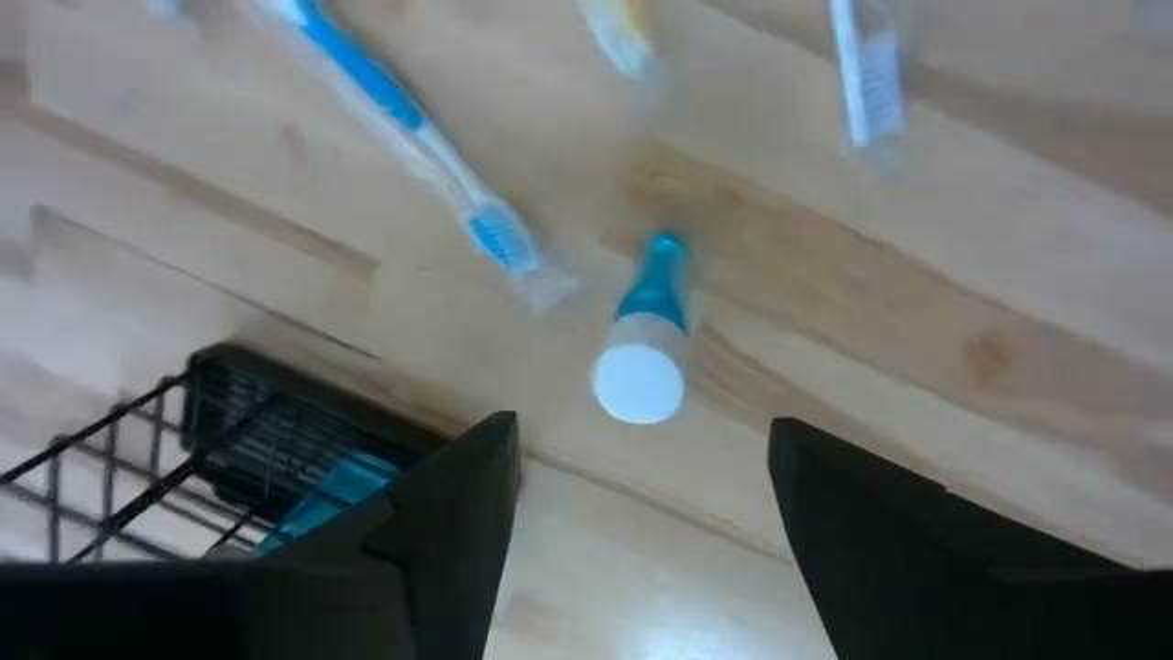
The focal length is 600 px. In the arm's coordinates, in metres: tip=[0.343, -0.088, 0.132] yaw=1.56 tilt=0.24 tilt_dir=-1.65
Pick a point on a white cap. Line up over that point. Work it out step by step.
White cap: pixel (644, 358)
Spot straight below the gripper: (667, 376)
Offset right in the picture ≈ -0.005 m
Offset up in the picture ≈ 0.004 m
Picture right, in the arm's axes = (cos(yaw), sin(yaw)) = (cos(1.56), sin(1.56)) = (0.011, 1.000)
Picture up, in the arm's axes = (-sin(yaw), cos(yaw)) = (-1.000, 0.011)
Move = offset right · picture right + offset up · picture up = -0.005 · (0.011, 1.000) + 0.004 · (-1.000, 0.011) = (-0.004, -0.005) m
Goal = tip + move = (0.343, -0.088) + (-0.004, -0.005) = (0.339, -0.093) m
Distance to move = √((-0.004)² + (-0.005)²) = 0.006 m
Already lined up (within 0.02 m)? 0.006 < 0.02, so yes
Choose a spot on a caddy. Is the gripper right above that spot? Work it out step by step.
Caddy: pixel (220, 457)
Spot straight below the gripper: (667, 376)
Offset right in the picture ≈ -0.215 m
Offset up in the picture ≈ -0.088 m
Picture right, in the arm's axes = (cos(yaw), sin(yaw)) = (cos(1.56), sin(1.56)) = (0.011, 1.000)
Picture up, in the arm's axes = (-sin(yaw), cos(yaw)) = (-1.000, 0.011)
Move = offset right · picture right + offset up · picture up = -0.215 · (0.011, 1.000) + (-0.088) · (-1.000, 0.011) = (0.086, -0.216) m
Goal = tip + move = (0.343, -0.088) + (0.086, -0.216) = (0.429, -0.304) m
Distance to move = √(0.086² + (-0.216)²) = 0.232 m
Lined up (within 0.02 m)? 0.232 ≥ 0.02, so no
